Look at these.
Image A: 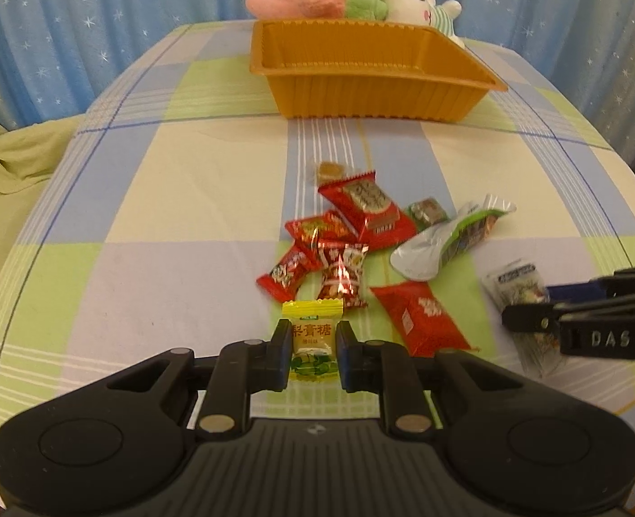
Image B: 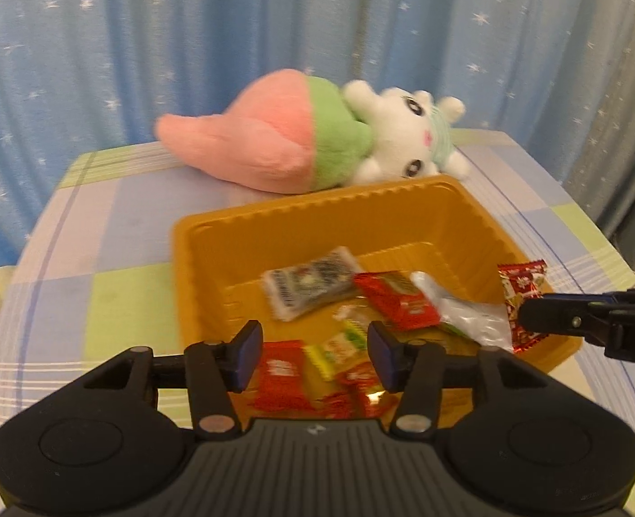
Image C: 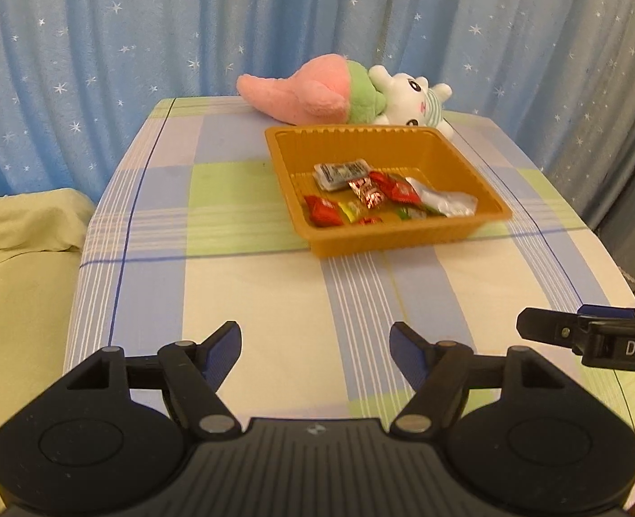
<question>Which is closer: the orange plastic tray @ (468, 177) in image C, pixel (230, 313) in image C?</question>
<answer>Pixel (230, 313) in image C.</answer>
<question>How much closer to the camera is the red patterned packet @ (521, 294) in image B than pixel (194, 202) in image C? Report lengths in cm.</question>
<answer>23.8 centimeters.</answer>
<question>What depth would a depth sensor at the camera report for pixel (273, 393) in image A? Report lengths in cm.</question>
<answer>18.2 centimeters.</answer>
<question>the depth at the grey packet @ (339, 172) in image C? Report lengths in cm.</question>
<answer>44.4 centimeters.</answer>
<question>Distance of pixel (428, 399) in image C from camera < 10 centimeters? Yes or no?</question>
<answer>Yes.</answer>
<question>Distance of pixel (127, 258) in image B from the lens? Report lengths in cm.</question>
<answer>30.4 centimeters.</answer>
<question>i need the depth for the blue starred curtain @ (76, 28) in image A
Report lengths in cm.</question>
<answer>53.8 centimeters.</answer>
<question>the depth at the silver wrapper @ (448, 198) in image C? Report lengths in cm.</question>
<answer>40.9 centimeters.</answer>
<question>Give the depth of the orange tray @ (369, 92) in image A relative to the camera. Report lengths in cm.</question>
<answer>30.3 centimeters.</answer>
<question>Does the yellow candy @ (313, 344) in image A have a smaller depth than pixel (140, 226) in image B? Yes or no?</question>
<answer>Yes.</answer>
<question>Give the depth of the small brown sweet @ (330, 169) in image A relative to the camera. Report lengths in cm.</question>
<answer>27.7 centimeters.</answer>
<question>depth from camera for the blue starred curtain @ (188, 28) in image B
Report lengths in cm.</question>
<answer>39.8 centimeters.</answer>
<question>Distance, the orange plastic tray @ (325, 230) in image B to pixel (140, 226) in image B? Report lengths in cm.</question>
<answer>20.6 centimeters.</answer>
